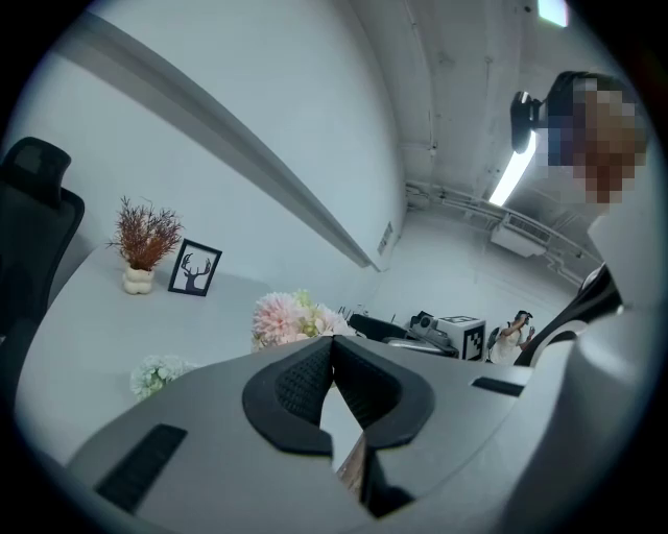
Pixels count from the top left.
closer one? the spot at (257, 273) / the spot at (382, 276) spot at (257, 273)
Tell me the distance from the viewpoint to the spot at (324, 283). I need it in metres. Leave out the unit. 1.82
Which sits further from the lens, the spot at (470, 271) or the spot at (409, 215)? spot at (409, 215)
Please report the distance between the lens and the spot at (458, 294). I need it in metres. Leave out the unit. 2.35
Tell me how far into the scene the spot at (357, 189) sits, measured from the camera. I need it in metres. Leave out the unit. 1.39
